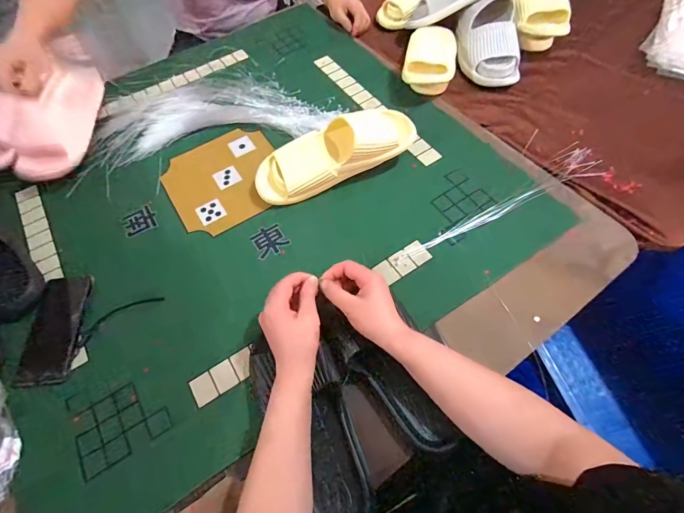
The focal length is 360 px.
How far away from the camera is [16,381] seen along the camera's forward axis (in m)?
0.50

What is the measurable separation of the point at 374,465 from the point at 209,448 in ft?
0.69

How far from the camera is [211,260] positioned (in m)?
0.58

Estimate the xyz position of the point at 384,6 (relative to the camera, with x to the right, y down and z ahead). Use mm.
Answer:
(109, -633, 905)

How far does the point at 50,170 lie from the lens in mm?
657

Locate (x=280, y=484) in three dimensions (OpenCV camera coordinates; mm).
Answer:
(-64, 235, 368)

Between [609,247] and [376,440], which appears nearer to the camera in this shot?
[376,440]

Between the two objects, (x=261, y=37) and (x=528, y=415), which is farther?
(x=261, y=37)

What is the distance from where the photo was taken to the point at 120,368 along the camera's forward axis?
0.51m

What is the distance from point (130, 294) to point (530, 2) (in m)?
0.96

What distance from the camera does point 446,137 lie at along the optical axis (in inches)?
26.46

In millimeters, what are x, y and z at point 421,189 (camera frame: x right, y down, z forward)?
(141, -119, 636)

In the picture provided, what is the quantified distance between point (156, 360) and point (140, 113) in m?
0.56

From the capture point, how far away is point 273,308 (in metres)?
0.42

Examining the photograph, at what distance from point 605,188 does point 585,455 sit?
1.458 feet

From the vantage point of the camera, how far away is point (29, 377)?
0.50m

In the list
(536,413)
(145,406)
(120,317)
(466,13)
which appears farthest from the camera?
(466,13)

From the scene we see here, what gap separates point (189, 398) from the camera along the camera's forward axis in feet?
1.60

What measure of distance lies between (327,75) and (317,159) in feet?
1.01

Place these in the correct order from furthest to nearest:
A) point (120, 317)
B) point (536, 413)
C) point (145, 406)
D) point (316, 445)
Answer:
point (120, 317)
point (145, 406)
point (316, 445)
point (536, 413)

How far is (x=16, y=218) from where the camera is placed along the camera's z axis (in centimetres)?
65.4

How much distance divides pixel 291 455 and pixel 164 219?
0.46 m
